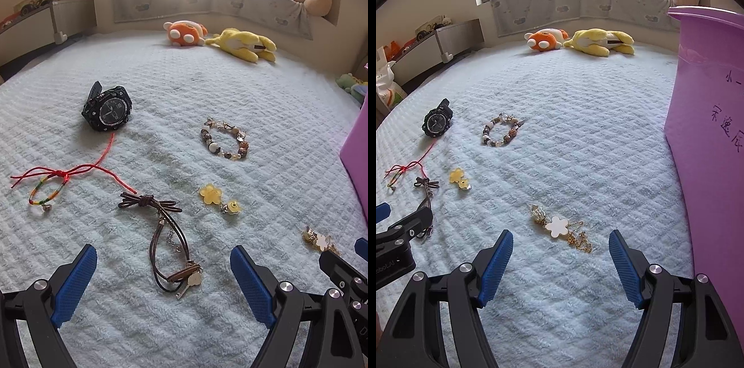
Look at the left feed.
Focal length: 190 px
What distance is the black watch seen at (108, 111) from the camera at?
About 21.2 cm
The black watch seen at (108, 111) to the yellow flower charms seen at (218, 197), how far?
About 16.7 cm
If you measured straight from the surface at (226, 264) to the pale quilted bedspread seen at (164, 344) with a ruler, what would you get?
About 7.8 cm
